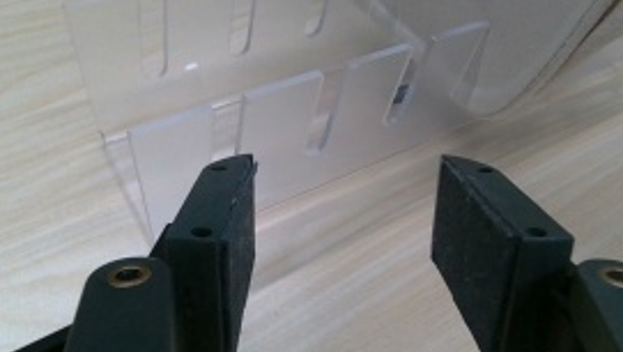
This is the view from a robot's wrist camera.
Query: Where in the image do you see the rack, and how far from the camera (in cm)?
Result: [251, 104], 15 cm
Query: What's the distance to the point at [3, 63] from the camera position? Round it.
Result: 24 cm.
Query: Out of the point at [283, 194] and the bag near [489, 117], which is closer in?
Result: Not visible.
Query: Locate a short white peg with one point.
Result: Not in the image.
